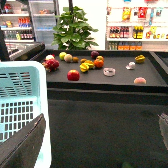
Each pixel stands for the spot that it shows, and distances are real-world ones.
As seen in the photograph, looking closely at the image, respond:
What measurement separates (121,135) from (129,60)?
3.105 ft

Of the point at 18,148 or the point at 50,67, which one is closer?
the point at 18,148

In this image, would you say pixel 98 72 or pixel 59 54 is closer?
pixel 98 72

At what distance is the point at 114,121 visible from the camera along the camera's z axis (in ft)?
2.307

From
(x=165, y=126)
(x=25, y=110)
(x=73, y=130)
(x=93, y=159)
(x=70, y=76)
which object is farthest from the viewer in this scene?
(x=70, y=76)

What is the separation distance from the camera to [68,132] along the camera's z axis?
25.80 inches

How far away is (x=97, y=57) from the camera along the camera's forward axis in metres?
1.335

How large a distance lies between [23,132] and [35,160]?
0.026 meters

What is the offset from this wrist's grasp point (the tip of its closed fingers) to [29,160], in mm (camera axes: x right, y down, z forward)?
(-42, 20, -20)

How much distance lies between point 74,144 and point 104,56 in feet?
3.600

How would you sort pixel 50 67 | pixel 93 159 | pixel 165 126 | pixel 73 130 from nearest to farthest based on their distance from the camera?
pixel 165 126 < pixel 93 159 < pixel 73 130 < pixel 50 67

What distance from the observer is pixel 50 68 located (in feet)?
4.040

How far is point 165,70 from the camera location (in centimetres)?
104.7

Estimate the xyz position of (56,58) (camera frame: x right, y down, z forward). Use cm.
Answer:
(-29.2, -27.8, 151.9)

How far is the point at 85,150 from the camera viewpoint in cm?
57.8

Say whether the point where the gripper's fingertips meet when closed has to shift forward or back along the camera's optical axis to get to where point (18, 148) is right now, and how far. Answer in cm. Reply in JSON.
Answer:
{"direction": "back", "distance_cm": 3.0}

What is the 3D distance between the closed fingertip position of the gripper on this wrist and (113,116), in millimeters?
668

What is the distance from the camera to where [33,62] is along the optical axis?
0.371 m

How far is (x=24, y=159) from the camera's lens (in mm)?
76

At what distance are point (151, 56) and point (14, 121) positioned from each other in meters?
1.331

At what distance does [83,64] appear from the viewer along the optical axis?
1227 mm

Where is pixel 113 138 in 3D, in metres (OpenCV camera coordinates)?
(0.131, 0.246, 0.618)

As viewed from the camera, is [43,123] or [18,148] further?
[43,123]

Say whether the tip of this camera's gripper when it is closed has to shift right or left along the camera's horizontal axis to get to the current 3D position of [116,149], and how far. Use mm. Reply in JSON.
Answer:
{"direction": "right", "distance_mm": 123}

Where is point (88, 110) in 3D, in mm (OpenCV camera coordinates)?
(27, 150, 779)

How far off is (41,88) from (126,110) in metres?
0.568

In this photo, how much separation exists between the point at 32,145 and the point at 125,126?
65.6 centimetres
